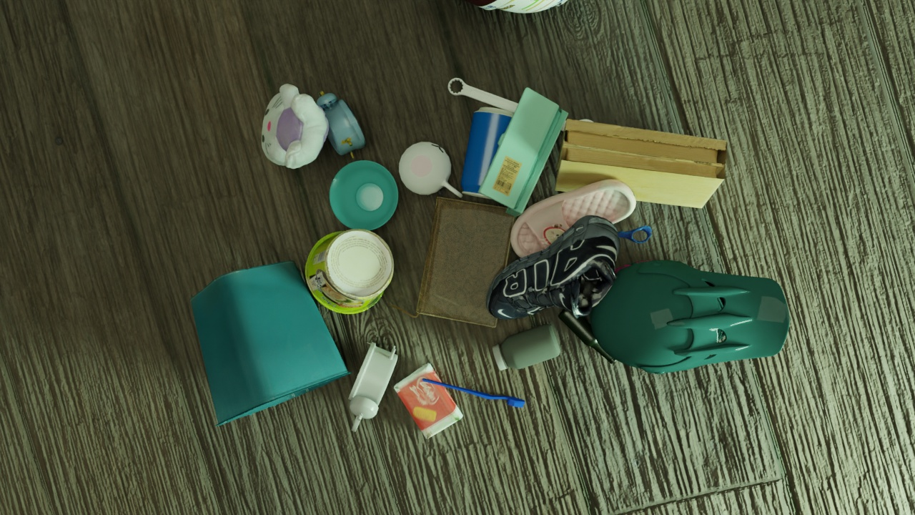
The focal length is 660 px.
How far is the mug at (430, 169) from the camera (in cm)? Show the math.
Opposite edges: (402, 153), (462, 196)
Real size ≈ 12.5 cm
Size in pixels = √((462 − 402)² + (196 − 153)²) = 74 px
Depth = focal length × real size / size in pixels = 660 × 12.5 / 74 = 111.5 cm
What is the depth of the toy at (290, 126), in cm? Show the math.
Opposite edges: (293, 85), (293, 169)
Real size ≈ 14.2 cm
Size in pixels = 169 − 85 = 84 px
Depth = focal length × real size / size in pixels = 660 × 14.2 / 84 = 111.6 cm
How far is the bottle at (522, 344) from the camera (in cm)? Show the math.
Opposite edges: (494, 359), (559, 338)
Real size ≈ 11.7 cm
Size in pixels = √((559 − 494)² + (359 − 338)²) = 68 px
Depth = focal length × real size / size in pixels = 660 × 11.7 / 68 = 113.6 cm
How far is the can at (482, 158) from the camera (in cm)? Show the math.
Opposite edges: (494, 107), (472, 196)
Real size ≈ 15.5 cm
Size in pixels = √((494 − 472)² + (196 − 107)²) = 92 px
Depth = focal length × real size / size in pixels = 660 × 15.5 / 92 = 111.2 cm
